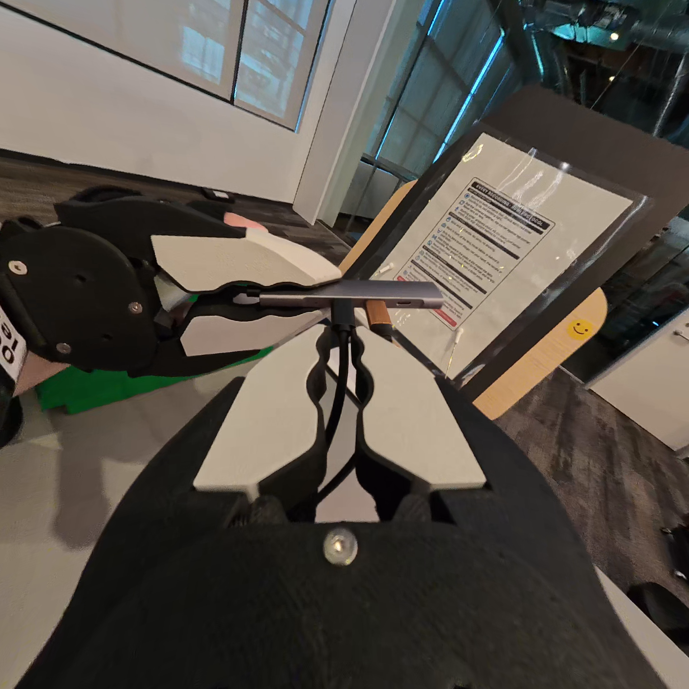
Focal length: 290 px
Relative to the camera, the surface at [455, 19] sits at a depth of 3.39 m.
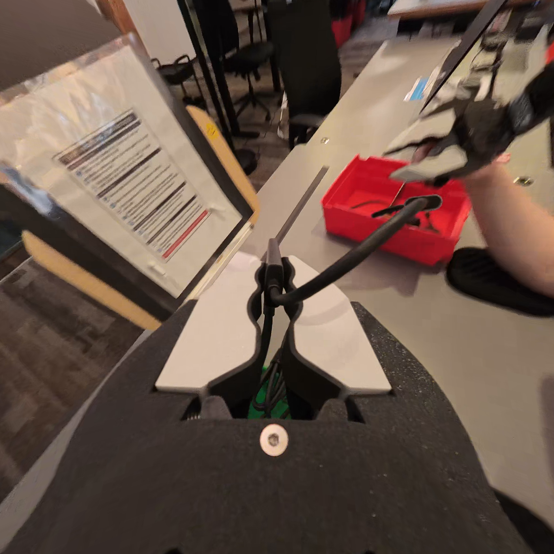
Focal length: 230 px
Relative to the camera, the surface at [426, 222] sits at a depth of 0.58 m.
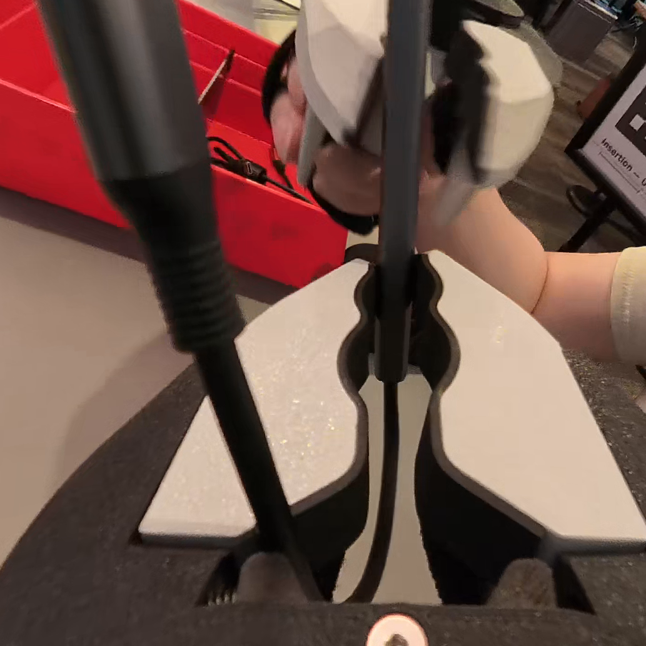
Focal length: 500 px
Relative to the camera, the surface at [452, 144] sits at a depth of 0.13 m.
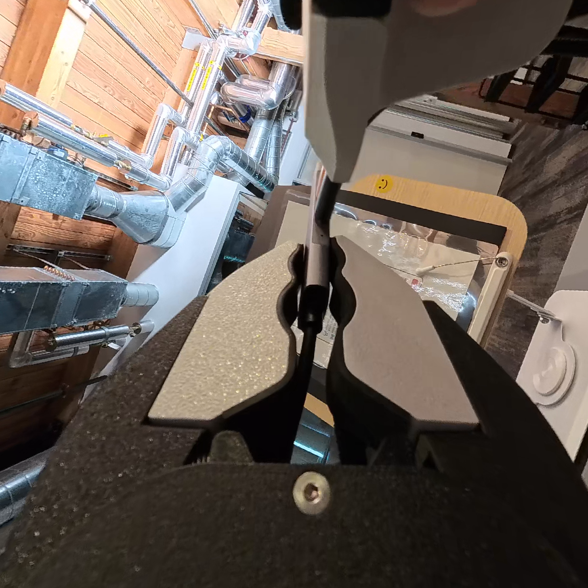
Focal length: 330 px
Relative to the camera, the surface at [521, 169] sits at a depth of 3.02 m.
